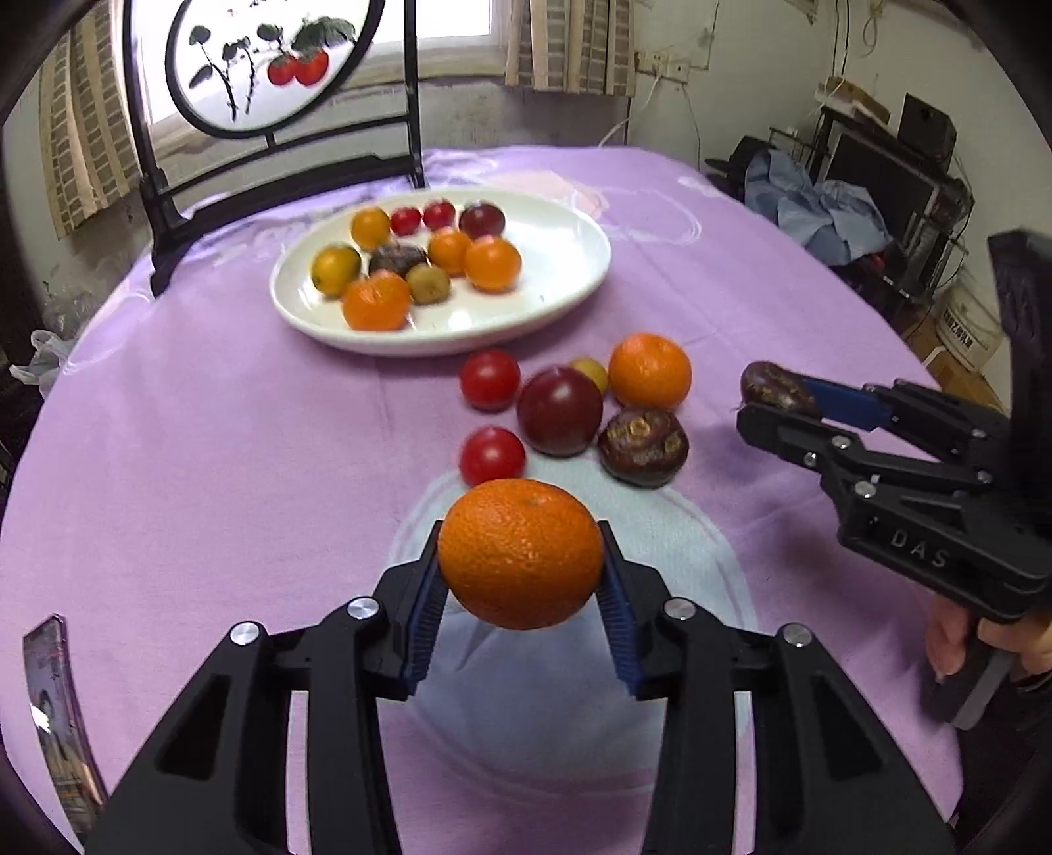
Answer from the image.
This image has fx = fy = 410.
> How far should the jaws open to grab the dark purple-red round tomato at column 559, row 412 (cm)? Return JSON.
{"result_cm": 4.1}
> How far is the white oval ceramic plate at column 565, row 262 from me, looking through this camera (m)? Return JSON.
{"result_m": 0.297}
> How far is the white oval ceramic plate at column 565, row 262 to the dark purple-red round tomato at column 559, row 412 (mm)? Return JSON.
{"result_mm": 174}
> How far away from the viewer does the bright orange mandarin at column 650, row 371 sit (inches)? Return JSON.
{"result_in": 7.6}
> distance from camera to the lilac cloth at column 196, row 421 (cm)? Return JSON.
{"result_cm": 19.8}
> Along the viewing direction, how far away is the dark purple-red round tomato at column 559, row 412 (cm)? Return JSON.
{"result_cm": 17.7}
